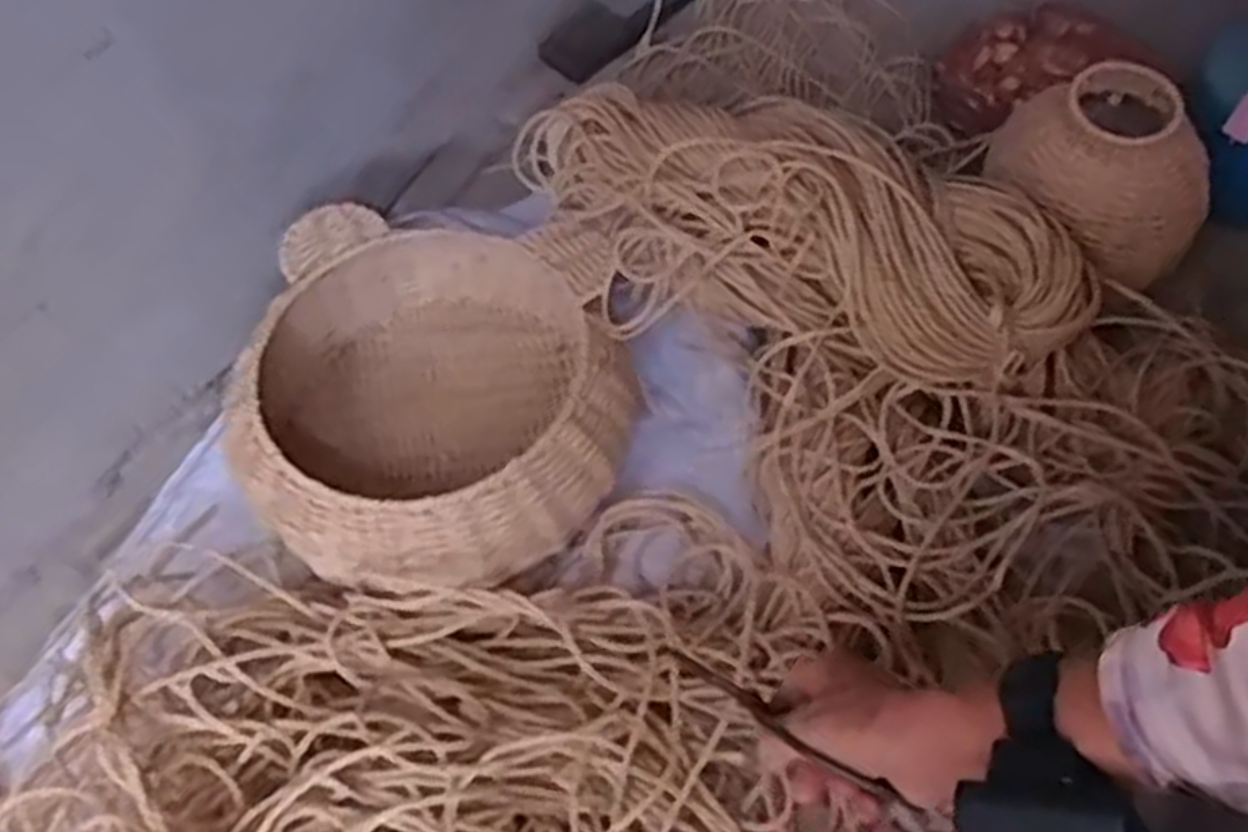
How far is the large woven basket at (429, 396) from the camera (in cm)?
92.3
